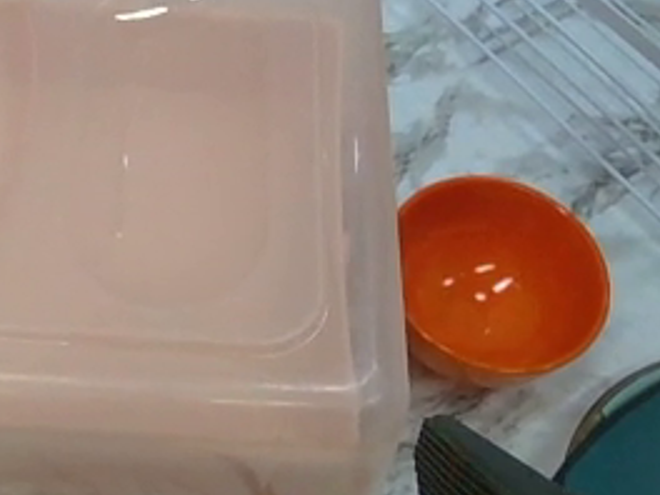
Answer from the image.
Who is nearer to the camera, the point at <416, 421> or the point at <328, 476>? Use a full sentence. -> Comparing how far the point at <416, 421> and the point at <328, 476> are from the camera, the nearer is the point at <328, 476>.
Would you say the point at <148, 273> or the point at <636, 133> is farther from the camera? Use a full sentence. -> Checking the point at <148, 273> against the point at <636, 133>, the farther from the camera turns out to be the point at <636, 133>.
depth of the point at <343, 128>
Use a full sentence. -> The distance from the camera to the point at <343, 128> is 323 millimetres.
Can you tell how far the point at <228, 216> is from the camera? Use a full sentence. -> The point at <228, 216> lies at roughly 293 millimetres from the camera.
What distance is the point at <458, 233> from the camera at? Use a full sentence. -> The point at <458, 233> sits 523 millimetres from the camera.
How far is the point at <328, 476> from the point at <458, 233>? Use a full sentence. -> Taking depth into account, the point at <328, 476> and the point at <458, 233> are 258 millimetres apart.
